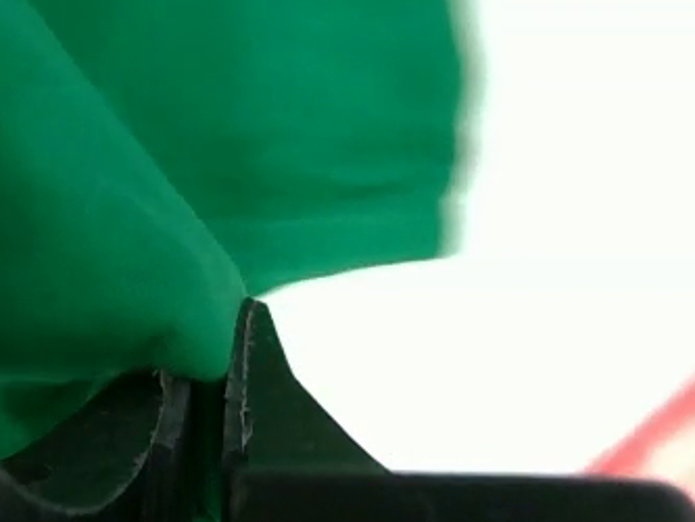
nearer the camera, the surface at column 188, row 299 or the surface at column 341, row 42 = surface at column 188, row 299
depth offset the surface at column 130, row 320 relative to the surface at column 234, row 353 (cm) = 2.7
depth order the surface at column 462, row 356 vs the surface at column 40, row 3 - farther = surface at column 462, row 356
depth at the surface at column 512, row 197 (cm) = 38.0
Euclidean the surface at column 341, row 42–the surface at column 130, row 320 (cm) = 16.7
the surface at column 40, row 3–the surface at column 188, row 299 distance (cm) = 13.2
